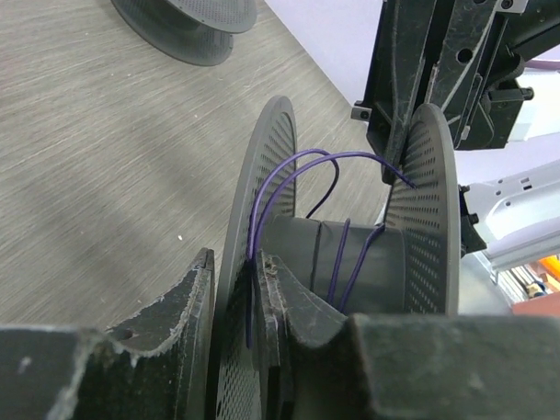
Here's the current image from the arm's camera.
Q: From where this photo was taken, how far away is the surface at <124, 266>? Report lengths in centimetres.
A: Estimated at 34.5 centimetres.
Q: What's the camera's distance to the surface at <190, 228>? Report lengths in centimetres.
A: 41.2 centimetres or so.
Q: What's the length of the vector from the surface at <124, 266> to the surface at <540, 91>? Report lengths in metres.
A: Around 0.388 metres, point to point.
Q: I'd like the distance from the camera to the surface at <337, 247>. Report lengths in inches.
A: 7.5 inches.
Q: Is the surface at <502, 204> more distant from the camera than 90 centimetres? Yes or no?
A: No.
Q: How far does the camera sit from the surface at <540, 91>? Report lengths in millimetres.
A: Depth: 350 millimetres.
